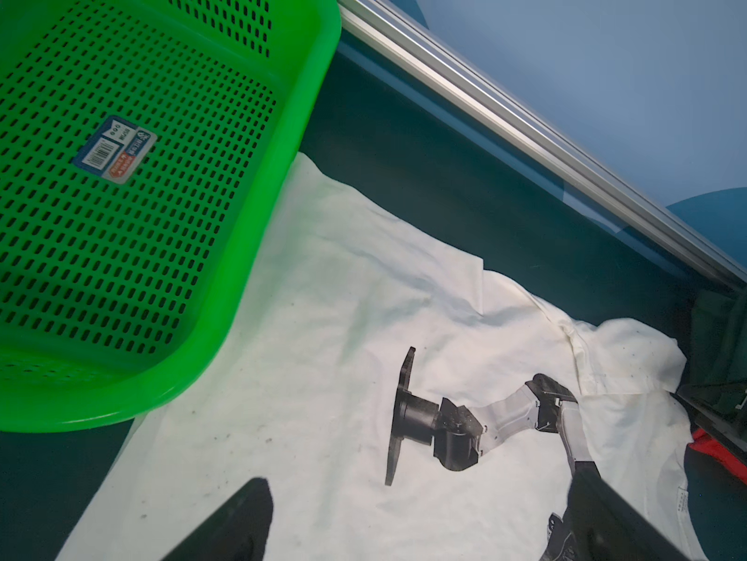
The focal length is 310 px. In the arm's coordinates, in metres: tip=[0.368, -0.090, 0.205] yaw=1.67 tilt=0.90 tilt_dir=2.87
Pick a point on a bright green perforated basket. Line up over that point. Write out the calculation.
Bright green perforated basket: at (110, 271)
Spot straight below the gripper: (313, 439)
Gap right in the image: about -0.158 m
Gap up in the image: about 0.111 m
Image right, in the arm's axes = (cos(yaw), sin(yaw)) = (cos(1.67), sin(1.67)) = (-0.099, 0.995)
Image up, in the arm's axes = (-sin(yaw), cos(yaw)) = (-0.995, -0.099)
Move = gap right * image right + gap up * image up = -0.158 * (-0.099, 0.995) + 0.111 * (-0.995, -0.099) = (-0.095, -0.168) m
Goal = tip + move = (0.368, -0.090) + (-0.095, -0.168) = (0.273, -0.258) m
Distance to move = sqrt((-0.095)^2 + (-0.168)^2) = 0.193 m
Lined up before the move (within 0.02 m)? 0.193 >= 0.02, so no
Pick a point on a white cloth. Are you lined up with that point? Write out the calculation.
White cloth: at (356, 289)
Spot straight below the gripper: (313, 439)
Gap right in the image: about 0.028 m
Gap up in the image: about 0.126 m
Image right, in the arm's axes = (cos(yaw), sin(yaw)) = (cos(1.67), sin(1.67)) = (-0.099, 0.995)
Image up, in the arm's axes = (-sin(yaw), cos(yaw)) = (-0.995, -0.099)
Move = gap right * image right + gap up * image up = 0.028 * (-0.099, 0.995) + 0.126 * (-0.995, -0.099) = (-0.128, 0.015) m
Goal = tip + move = (0.368, -0.090) + (-0.128, 0.015) = (0.240, -0.075) m
Distance to move = sqrt((-0.128)^2 + 0.015^2) = 0.129 m
Lined up (within 0.02 m)? 0.129 >= 0.02, so no
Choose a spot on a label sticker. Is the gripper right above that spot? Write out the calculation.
Label sticker: at (117, 147)
Spot straight below the gripper: (313, 439)
Gap right in the image: about -0.178 m
Gap up in the image: about 0.210 m
Image right, in the arm's axes = (cos(yaw), sin(yaw)) = (cos(1.67), sin(1.67)) = (-0.099, 0.995)
Image up, in the arm's axes = (-sin(yaw), cos(yaw)) = (-0.995, -0.099)
Move = gap right * image right + gap up * image up = -0.178 * (-0.099, 0.995) + 0.210 * (-0.995, -0.099) = (-0.191, -0.198) m
Goal = tip + move = (0.368, -0.090) + (-0.191, -0.198) = (0.177, -0.288) m
Distance to move = sqrt((-0.191)^2 + (-0.198)^2) = 0.275 m
Lined up (within 0.02 m)? 0.275 >= 0.02, so no
